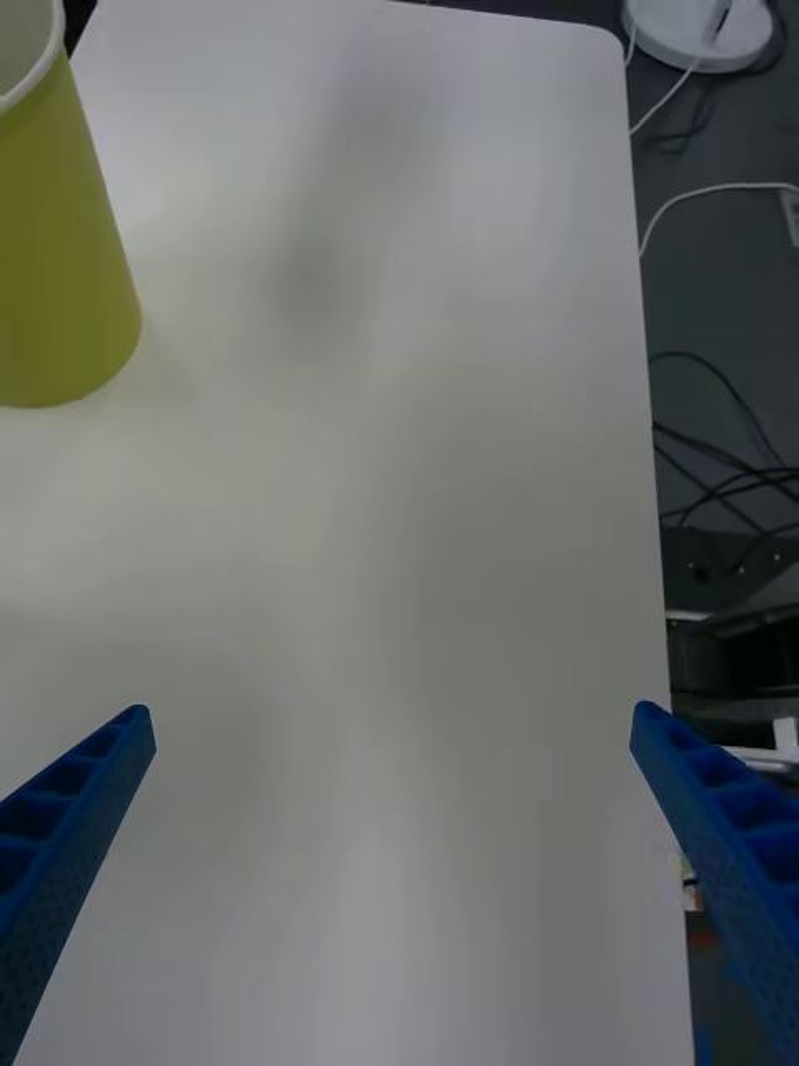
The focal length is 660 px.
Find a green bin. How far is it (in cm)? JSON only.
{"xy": [57, 252], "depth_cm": 40.9}
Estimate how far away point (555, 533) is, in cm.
49.4
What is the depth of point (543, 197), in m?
0.642
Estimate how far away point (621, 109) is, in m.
0.704
